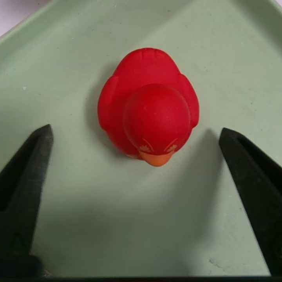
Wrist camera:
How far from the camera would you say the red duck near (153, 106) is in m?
Looks like 0.091 meters.

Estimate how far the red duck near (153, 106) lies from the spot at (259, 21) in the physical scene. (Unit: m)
~0.096 meters

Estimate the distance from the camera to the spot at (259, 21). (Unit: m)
I'd say 0.144 meters.

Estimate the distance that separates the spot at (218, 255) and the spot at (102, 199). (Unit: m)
Straight line: 0.064 meters.

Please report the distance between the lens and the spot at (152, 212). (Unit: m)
Around 0.127 meters.

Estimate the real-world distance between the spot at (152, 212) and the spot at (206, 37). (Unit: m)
Close to 0.098 meters.

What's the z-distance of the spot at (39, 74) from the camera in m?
Its depth is about 0.129 meters.

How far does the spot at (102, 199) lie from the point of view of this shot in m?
The spot at (102, 199) sits about 0.125 meters away.

